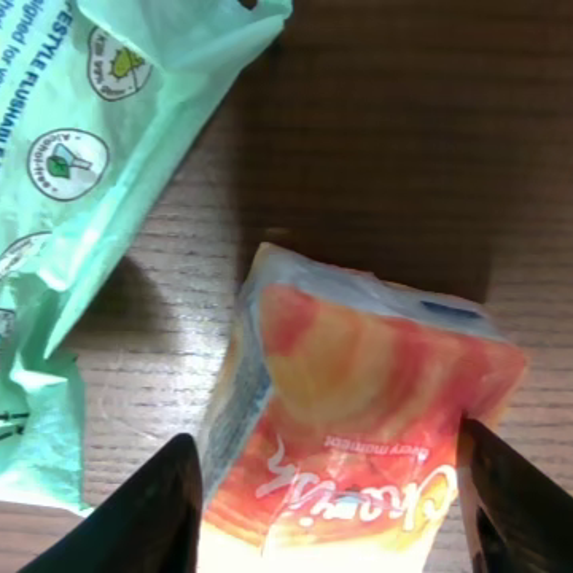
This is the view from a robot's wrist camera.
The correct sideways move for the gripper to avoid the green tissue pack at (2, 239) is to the right.
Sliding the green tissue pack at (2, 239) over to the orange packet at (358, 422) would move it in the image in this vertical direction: down.
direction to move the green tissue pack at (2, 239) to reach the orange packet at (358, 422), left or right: right
